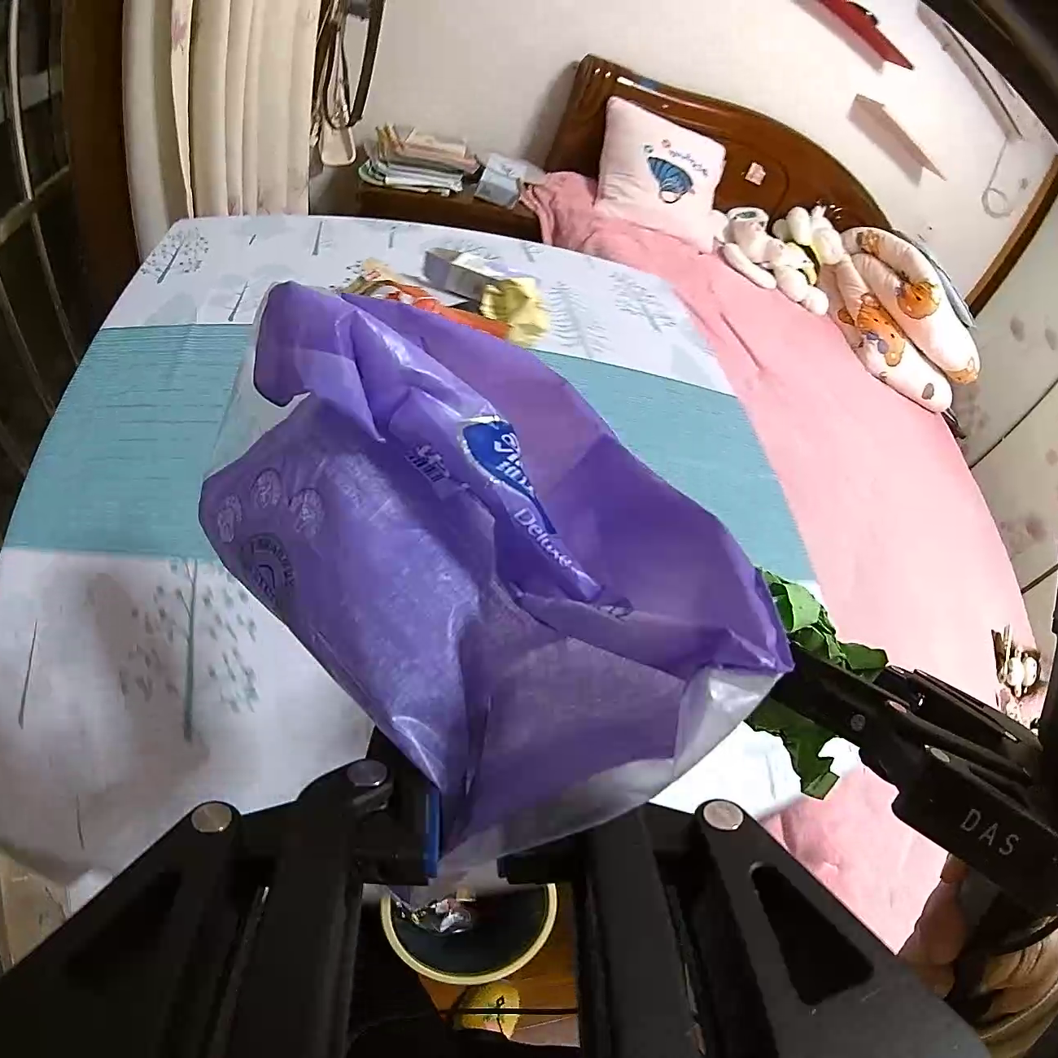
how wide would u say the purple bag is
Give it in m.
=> about 0.072 m
